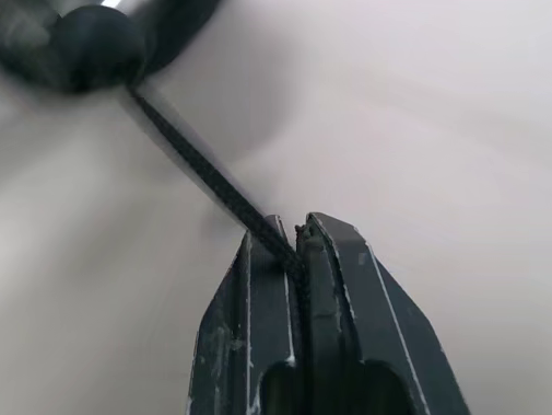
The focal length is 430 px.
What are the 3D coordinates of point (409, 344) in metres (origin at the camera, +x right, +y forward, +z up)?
(0.018, 0.062, -0.019)

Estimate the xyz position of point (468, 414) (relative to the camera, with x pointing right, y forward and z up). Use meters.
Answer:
(0.024, 0.056, -0.026)

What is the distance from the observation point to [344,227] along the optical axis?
82mm

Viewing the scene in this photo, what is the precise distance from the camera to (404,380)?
58 mm

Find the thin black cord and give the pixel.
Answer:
(206, 177)

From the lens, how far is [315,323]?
0.065 metres

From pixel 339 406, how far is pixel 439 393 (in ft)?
0.043

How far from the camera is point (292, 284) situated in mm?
73

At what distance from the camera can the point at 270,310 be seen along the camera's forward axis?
6.7 centimetres

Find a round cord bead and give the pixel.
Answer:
(97, 44)

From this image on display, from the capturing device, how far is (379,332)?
0.206 ft

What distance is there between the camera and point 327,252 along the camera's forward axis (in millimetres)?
76

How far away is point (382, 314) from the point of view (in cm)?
6.5
